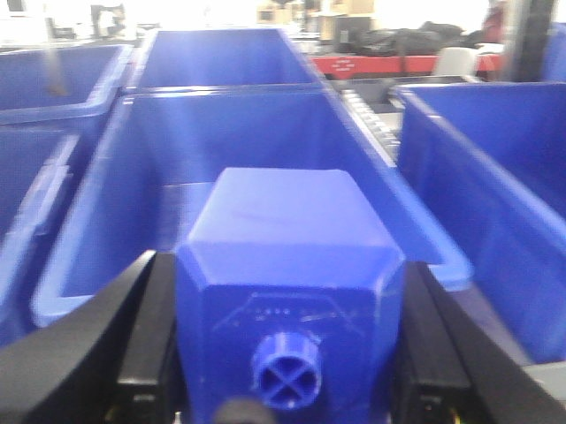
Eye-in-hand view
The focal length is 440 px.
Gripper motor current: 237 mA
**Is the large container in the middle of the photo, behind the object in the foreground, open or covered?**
It is open, with no lid over it.

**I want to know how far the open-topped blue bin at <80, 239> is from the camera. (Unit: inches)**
About 15.7 inches.

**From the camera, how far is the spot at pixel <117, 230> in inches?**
Looks like 20.2 inches.

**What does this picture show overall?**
A blue object with a round knob-like part is close to the camera, with several dark blue containers behind it.

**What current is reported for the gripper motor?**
237 mA

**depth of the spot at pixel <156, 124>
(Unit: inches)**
28.3 inches, roughly.

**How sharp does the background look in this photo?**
Somewhat soft and blurry

